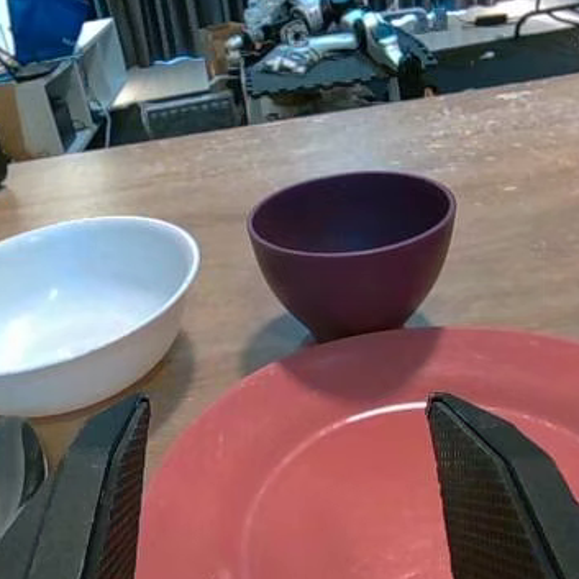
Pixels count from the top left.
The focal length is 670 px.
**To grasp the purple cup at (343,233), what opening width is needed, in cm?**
About 8.4cm.

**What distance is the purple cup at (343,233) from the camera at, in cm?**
About 35.9cm.

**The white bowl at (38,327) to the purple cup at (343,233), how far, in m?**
About 0.178m.

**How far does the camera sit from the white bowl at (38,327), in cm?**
About 37.9cm.

